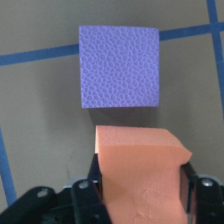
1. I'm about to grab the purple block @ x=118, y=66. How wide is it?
~0.058m
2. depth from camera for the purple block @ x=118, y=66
~0.162m
